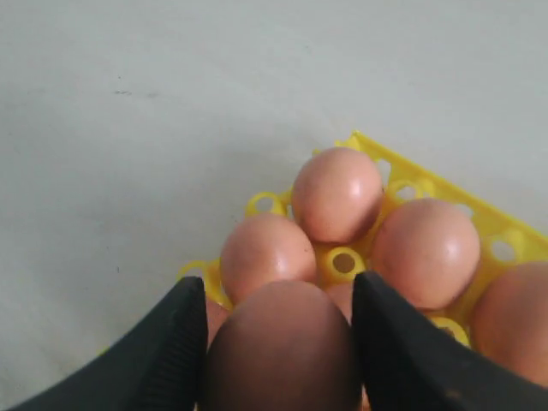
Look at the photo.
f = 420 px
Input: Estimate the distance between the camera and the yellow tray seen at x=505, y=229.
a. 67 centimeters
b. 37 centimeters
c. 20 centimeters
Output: c
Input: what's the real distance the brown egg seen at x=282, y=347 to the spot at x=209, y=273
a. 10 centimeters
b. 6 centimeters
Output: a
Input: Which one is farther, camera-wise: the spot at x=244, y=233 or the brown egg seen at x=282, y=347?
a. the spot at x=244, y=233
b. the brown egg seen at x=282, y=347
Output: a
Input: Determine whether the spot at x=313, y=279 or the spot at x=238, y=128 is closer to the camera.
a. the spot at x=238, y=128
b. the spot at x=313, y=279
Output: b
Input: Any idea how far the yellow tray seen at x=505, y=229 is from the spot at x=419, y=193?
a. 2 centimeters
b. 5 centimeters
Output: b
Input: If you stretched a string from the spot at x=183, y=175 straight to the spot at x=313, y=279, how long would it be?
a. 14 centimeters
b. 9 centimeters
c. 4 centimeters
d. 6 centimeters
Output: a
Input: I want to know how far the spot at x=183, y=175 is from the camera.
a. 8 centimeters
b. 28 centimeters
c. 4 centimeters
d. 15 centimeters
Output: b
